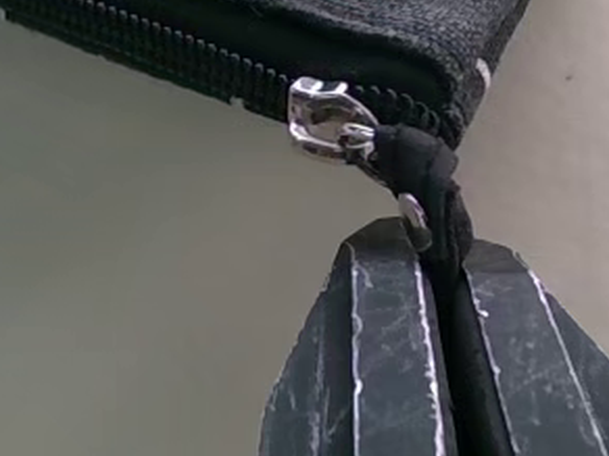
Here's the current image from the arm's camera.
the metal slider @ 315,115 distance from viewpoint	4 in
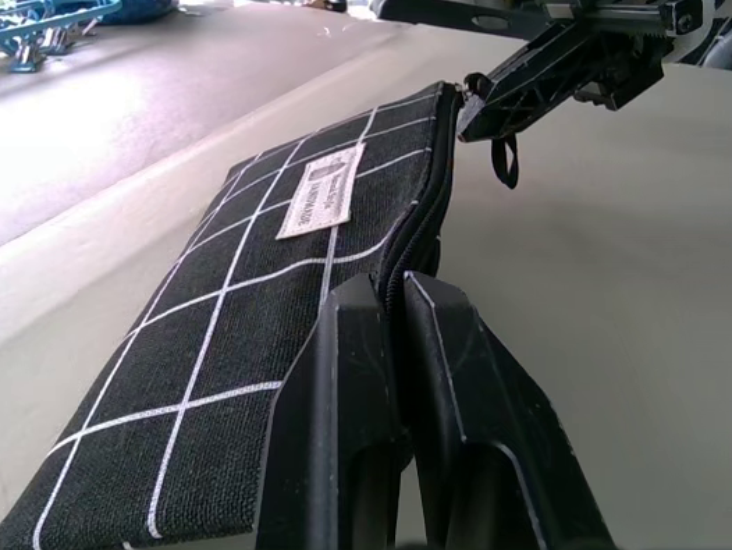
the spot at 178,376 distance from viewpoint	5 in
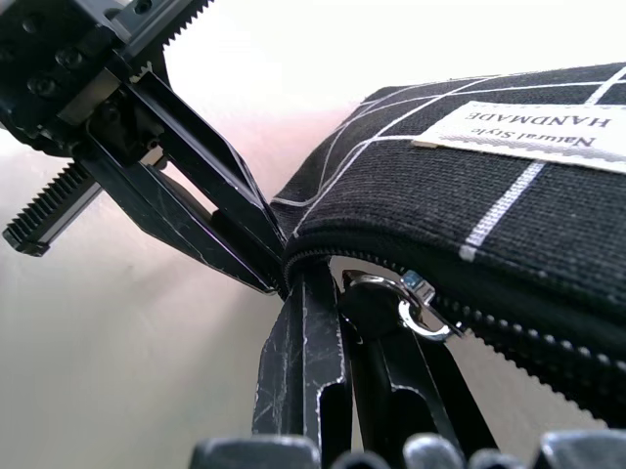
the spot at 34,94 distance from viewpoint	4 in
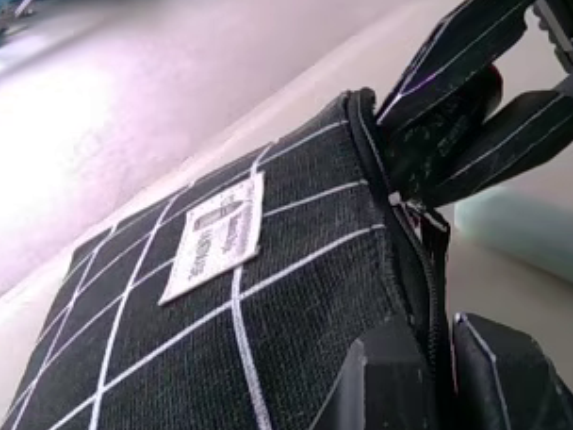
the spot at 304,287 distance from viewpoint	6 in
